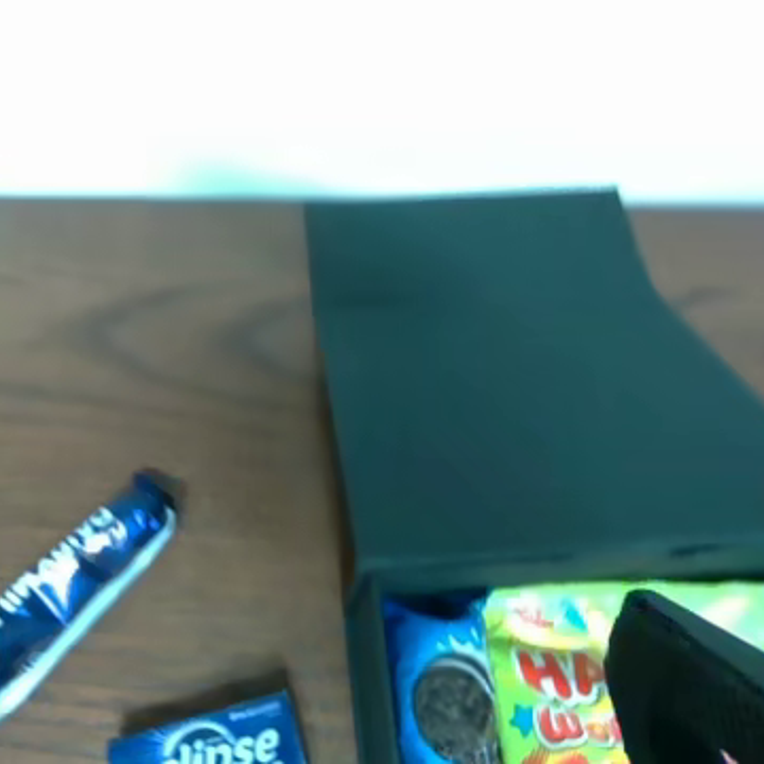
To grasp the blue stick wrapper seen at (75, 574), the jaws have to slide left.
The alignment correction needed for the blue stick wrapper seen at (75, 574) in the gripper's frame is 9 centimeters to the left and 14 centimeters down.
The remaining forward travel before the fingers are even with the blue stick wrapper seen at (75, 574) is 17 centimeters.
